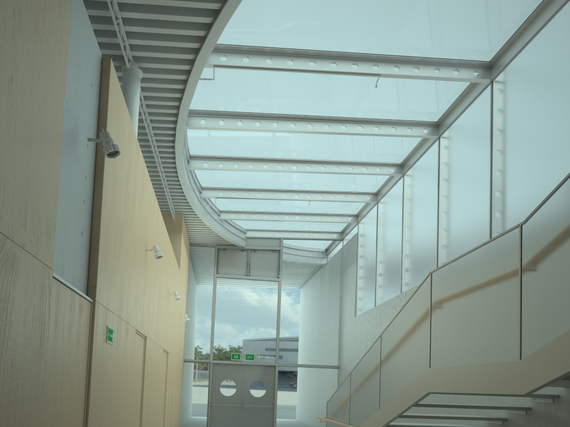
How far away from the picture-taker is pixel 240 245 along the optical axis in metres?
15.2

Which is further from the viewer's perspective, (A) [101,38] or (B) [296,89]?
(B) [296,89]

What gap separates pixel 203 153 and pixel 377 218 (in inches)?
181

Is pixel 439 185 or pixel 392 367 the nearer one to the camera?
pixel 392 367

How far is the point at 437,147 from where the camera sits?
31.2ft

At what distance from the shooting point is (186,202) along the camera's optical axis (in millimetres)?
11716

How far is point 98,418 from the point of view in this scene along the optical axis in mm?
3957

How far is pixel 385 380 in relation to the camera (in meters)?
5.99

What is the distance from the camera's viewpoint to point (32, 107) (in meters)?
2.80

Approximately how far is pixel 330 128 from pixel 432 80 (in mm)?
1816

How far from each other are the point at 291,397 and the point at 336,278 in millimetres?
4003

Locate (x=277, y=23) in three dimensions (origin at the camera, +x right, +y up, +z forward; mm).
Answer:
(-94, 2246, 6987)

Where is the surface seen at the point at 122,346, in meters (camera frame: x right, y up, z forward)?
(-1.71, -1.35, 4.97)

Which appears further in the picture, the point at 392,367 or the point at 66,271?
the point at 392,367

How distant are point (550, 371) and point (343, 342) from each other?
37.9 ft

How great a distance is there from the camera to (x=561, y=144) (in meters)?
5.99

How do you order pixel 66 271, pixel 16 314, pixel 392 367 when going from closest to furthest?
pixel 16 314 → pixel 66 271 → pixel 392 367

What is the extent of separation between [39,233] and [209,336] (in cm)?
1208

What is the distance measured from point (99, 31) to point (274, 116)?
3.41 m

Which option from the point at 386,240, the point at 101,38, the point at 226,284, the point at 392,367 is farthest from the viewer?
the point at 226,284

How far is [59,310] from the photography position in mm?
3159

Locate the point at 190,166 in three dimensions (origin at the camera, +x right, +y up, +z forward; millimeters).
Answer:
(-1886, 877, 10499)

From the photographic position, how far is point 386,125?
9.42 metres
